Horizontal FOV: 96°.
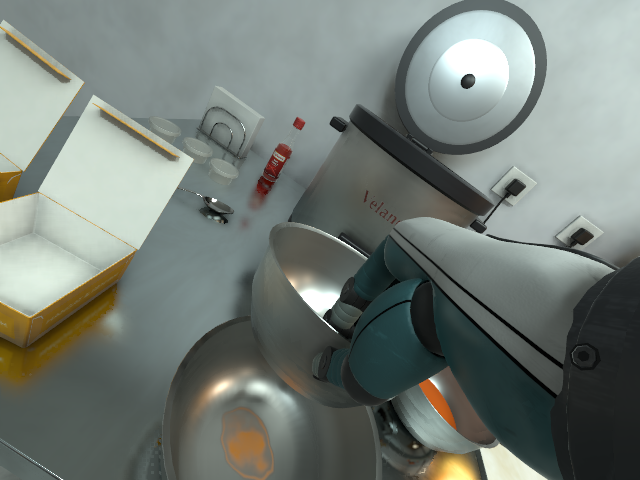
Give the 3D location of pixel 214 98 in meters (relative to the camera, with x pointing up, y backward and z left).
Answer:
(0.383, -0.777, 0.286)

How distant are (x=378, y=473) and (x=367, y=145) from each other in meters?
0.442

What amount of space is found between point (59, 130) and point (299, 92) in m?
0.602

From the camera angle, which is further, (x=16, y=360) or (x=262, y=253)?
(x=262, y=253)

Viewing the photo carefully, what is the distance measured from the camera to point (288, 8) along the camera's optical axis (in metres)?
0.798

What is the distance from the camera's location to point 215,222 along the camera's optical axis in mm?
526

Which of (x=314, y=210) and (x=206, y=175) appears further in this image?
(x=206, y=175)

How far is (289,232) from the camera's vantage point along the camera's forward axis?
0.267m

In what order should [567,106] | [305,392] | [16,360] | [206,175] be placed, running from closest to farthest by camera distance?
[305,392], [16,360], [206,175], [567,106]

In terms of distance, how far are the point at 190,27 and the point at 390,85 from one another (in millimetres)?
632

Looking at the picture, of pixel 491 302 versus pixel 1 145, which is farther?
pixel 1 145

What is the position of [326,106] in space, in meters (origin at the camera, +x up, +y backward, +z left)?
(0.404, -0.868, -0.020)

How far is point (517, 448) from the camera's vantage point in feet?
0.180

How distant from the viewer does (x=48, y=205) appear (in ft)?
1.010

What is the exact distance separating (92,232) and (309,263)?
241mm

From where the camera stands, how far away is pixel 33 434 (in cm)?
20.9

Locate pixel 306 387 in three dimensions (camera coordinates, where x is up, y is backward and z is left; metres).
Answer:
(-0.097, -0.189, 0.009)

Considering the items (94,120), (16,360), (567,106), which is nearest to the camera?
(16,360)

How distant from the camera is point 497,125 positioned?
70.7 cm

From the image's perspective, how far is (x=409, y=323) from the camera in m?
0.084

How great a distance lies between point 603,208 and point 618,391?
1082 millimetres

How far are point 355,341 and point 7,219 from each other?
376mm

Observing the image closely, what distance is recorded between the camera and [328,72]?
0.833 meters
